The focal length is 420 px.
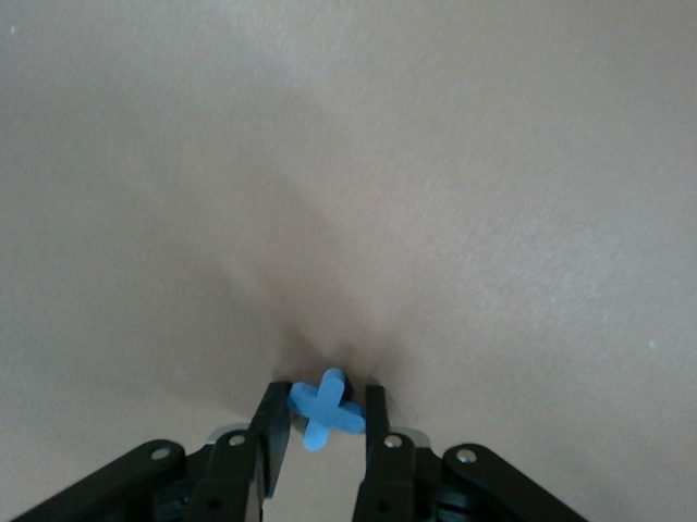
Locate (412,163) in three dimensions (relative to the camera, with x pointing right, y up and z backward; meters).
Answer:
(0.020, 0.034, -0.140)

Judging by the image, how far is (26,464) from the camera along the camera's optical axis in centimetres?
15.8

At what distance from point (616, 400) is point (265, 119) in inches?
6.32

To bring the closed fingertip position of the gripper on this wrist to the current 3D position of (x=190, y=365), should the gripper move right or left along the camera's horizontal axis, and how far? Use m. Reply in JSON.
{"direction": "left", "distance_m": 0.048}

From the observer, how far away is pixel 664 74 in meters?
0.135

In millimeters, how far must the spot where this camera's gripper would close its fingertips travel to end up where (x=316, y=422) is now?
19

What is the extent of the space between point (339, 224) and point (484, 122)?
0.191 feet

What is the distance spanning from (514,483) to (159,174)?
0.138m

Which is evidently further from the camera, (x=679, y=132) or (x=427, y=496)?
(x=679, y=132)

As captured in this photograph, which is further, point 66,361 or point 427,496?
point 66,361

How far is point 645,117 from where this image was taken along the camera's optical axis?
137 mm

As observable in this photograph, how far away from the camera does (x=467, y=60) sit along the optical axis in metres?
0.134

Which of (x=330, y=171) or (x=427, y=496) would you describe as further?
(x=330, y=171)

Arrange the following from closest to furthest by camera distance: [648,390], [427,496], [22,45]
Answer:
[427,496]
[22,45]
[648,390]

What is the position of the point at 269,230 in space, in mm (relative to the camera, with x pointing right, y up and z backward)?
(-28, 12, -144)

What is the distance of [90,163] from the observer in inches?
5.50

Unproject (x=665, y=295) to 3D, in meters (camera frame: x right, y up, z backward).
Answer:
(0.111, -0.010, -0.147)

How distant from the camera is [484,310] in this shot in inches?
5.84

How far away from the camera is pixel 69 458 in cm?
15.8

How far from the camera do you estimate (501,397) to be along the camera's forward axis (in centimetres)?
15.4

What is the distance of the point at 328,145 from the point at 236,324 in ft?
0.229

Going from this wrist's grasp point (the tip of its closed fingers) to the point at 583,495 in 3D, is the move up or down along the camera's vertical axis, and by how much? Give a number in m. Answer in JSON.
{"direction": "down", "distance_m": 0.026}

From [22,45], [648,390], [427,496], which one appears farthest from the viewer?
[648,390]

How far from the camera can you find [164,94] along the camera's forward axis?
136 millimetres

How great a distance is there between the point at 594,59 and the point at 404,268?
90 millimetres

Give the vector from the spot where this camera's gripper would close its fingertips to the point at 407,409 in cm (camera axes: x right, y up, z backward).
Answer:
(3.1, 0.9, 0.9)
